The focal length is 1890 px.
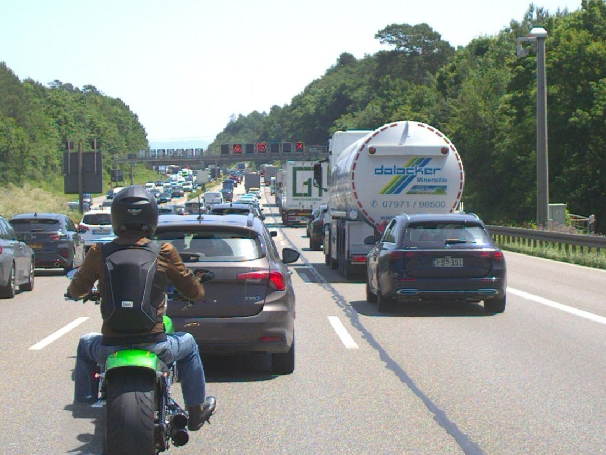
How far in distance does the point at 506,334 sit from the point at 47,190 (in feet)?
152

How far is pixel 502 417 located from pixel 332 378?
3.82 metres

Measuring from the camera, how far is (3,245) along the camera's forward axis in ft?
103

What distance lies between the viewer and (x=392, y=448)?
40.2 feet

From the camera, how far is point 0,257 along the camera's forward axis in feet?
103

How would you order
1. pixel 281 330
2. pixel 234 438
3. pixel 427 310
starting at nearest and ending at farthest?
1. pixel 234 438
2. pixel 281 330
3. pixel 427 310

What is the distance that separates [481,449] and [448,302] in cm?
1519

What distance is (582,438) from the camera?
12.9m

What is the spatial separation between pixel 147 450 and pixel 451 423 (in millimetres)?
4361

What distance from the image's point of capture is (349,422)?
1373 cm

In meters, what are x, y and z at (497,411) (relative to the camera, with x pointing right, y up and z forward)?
(1.50, -1.41, 14.56)

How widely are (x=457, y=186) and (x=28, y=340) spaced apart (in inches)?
730

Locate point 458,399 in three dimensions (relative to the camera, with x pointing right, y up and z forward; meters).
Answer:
(1.28, -1.39, 15.43)

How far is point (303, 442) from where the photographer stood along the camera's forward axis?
1261cm

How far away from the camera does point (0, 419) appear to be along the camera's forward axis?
13.9m

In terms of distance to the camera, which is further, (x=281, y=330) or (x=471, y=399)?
(x=281, y=330)

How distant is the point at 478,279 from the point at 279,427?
13.4m

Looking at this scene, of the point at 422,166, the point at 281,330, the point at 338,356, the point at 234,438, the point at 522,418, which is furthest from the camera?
the point at 422,166

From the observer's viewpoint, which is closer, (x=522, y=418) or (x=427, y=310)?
(x=522, y=418)

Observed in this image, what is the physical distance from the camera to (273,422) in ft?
45.0

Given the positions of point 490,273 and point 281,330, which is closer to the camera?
point 281,330

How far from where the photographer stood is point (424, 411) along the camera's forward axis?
14.5m

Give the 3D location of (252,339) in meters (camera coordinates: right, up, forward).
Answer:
(-0.44, -0.97, 16.44)
